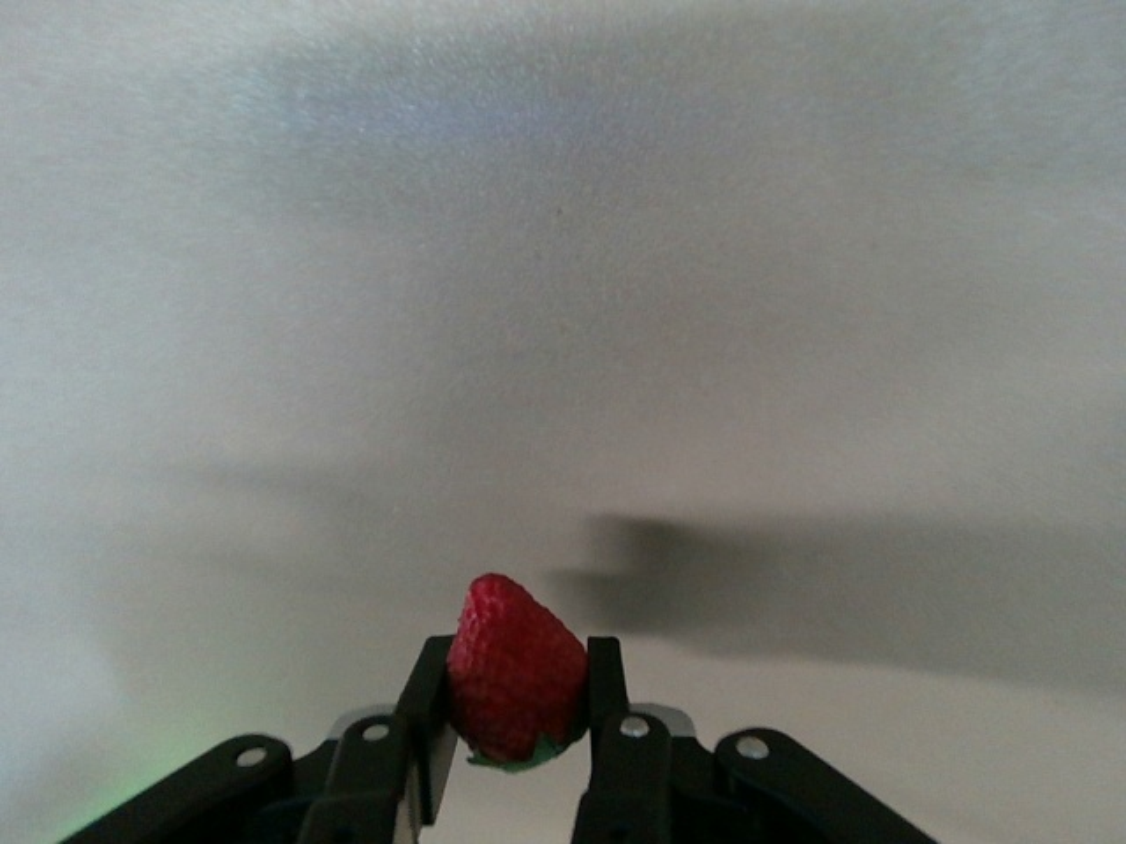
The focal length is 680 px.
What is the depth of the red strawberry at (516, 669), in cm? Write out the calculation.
Real size ≈ 3.3 cm
Edge pixels: (494, 761), (534, 600)
Apparent size = √((534 − 494)² + (761 − 600)²) = 166 px
Depth = focal length × real size ÷ apparent size = 680 × 3.3 ÷ 166 = 13.5 cm
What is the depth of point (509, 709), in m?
0.138
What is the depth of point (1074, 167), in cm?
10.6
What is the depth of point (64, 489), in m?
0.220
